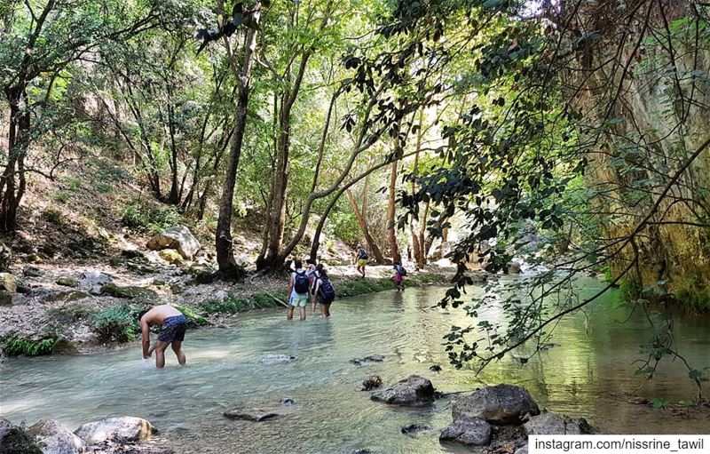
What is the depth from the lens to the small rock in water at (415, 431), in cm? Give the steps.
Opposite edges: (402, 433), (428, 426)
Real size across the line of sight ~ 30.5 cm
Size in pixels = sqrt((428 - 402)**2 + (433 - 426)**2) = 27 px
Focal length ~ 530 px
Distance = focal length * real size / size in pixels = 530 * 30.5 / 27 = 598.7 cm
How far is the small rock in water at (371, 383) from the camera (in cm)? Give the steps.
Opposite edges: (361, 388), (382, 382)
Real size across the line of sight ~ 33.3 cm
Size in pixels = sqrt((382 - 361)**2 + (388 - 382)**2) = 22 px
Distance = focal length * real size / size in pixels = 530 * 33.3 / 22 = 802.2 cm
